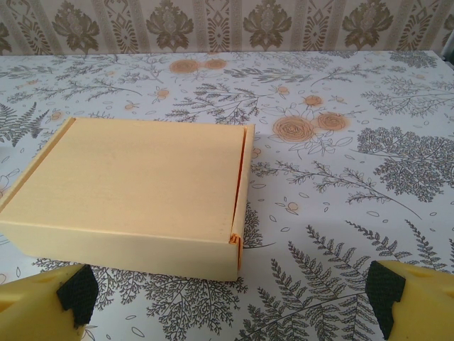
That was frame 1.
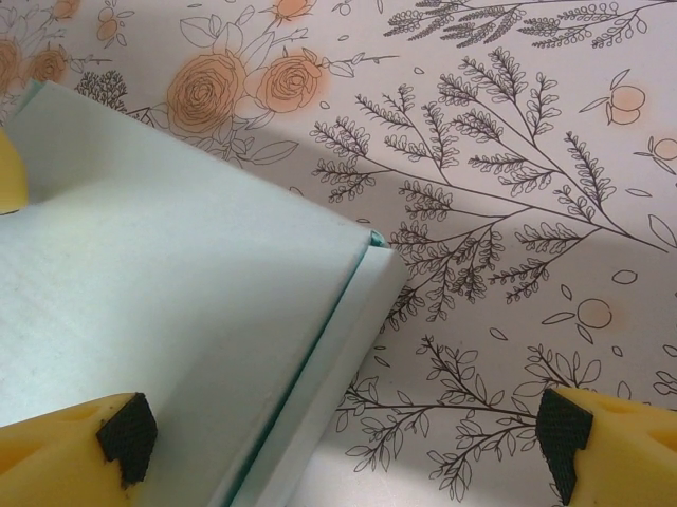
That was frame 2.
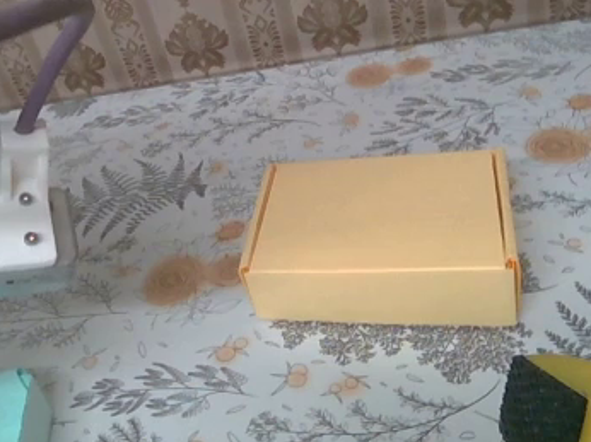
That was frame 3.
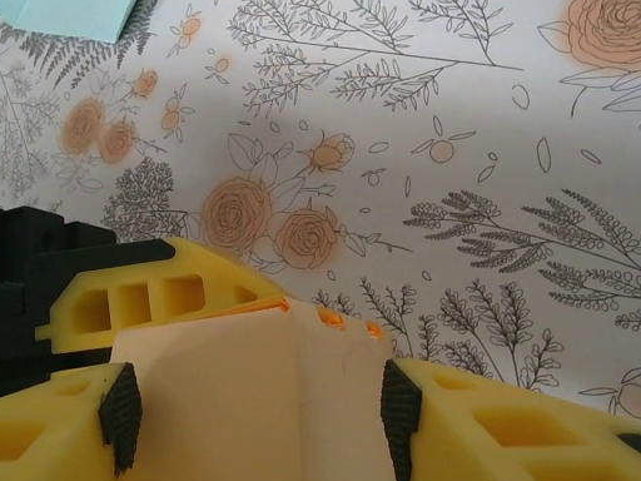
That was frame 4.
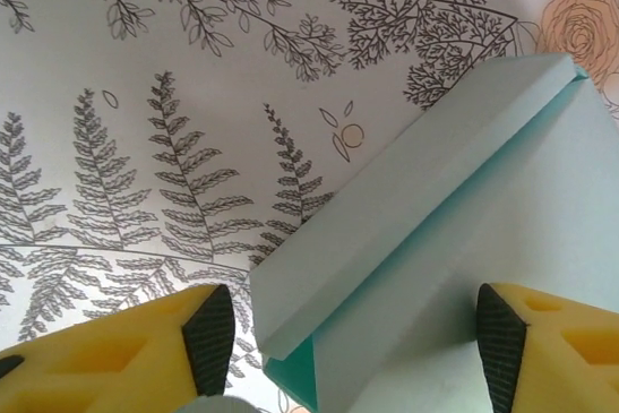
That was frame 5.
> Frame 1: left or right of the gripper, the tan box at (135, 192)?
Going by the photo, left.
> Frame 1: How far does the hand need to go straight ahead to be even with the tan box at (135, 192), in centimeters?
About 8.1 centimeters, forward only.
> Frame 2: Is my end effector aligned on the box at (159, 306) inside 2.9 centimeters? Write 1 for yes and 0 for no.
0
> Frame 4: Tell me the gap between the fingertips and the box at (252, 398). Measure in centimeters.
It's 0.3 centimeters.
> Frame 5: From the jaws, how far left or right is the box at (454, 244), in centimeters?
About 2.3 centimeters right.
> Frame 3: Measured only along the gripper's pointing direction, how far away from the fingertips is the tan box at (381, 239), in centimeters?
About 25.0 centimeters.
